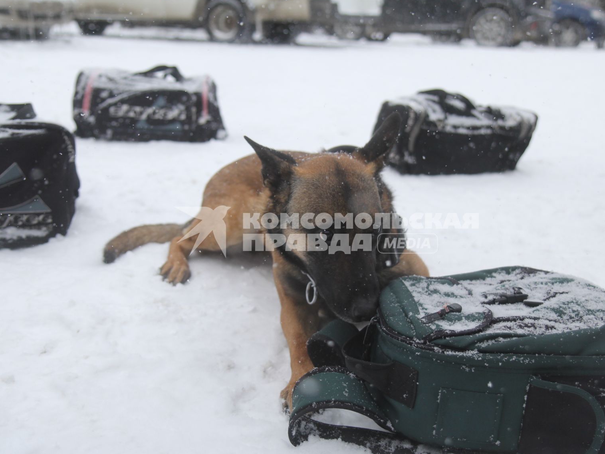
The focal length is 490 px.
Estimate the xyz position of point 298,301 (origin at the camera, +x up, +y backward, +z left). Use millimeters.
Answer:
(-380, -2492, 19)

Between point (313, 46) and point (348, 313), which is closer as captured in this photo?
point (348, 313)

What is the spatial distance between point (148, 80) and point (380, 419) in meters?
4.83

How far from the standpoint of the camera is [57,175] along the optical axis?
3.36 metres

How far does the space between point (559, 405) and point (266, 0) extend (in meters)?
10.0

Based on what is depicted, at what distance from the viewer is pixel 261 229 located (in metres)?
2.95

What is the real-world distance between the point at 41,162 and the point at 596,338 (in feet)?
10.8

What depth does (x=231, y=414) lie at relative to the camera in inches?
74.9

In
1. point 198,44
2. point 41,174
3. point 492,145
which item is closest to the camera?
point 41,174

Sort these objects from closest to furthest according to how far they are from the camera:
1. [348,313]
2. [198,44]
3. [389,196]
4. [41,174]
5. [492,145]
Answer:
[348,313], [389,196], [41,174], [492,145], [198,44]

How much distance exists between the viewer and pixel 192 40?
1142 cm

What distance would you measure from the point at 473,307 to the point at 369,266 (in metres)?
0.52

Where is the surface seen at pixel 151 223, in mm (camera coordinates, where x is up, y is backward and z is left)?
(25, -3767, 1147)

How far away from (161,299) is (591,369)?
214 cm

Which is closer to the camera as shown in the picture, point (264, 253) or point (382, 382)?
point (382, 382)

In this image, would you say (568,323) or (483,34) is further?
(483,34)

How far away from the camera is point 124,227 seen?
3.70m

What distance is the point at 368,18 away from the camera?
10.9m

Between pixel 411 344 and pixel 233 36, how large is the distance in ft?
33.9

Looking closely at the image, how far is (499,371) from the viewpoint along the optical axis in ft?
5.04

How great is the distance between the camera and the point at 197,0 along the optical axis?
10.1m

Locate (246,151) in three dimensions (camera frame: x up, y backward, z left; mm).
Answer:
(822, -5334, 600)

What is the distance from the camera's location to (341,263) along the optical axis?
216 centimetres
